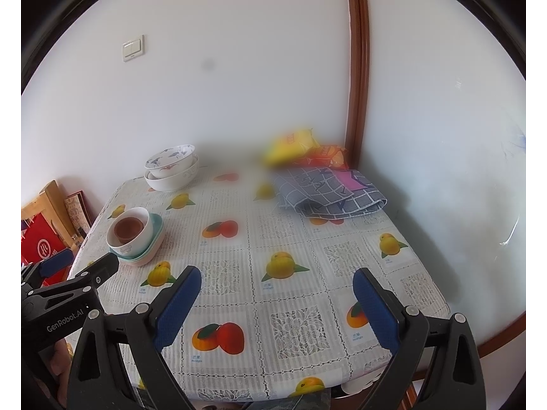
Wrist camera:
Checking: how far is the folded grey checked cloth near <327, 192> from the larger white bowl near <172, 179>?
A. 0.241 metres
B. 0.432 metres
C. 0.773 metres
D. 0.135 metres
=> B
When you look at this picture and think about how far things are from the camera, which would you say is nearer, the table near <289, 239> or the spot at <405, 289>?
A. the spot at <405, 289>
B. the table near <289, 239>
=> A
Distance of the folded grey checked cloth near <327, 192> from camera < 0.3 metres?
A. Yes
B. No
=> B
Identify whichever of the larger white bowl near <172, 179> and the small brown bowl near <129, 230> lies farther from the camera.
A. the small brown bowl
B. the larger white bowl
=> B
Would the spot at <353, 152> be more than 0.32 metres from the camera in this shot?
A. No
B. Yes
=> B
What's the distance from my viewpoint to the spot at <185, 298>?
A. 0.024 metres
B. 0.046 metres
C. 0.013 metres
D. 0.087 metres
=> D
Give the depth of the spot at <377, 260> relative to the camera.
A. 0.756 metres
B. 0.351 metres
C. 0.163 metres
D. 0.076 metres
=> B
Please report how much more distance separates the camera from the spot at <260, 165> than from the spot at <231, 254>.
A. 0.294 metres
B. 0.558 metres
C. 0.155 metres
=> A
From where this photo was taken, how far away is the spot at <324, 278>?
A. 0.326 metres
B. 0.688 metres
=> A
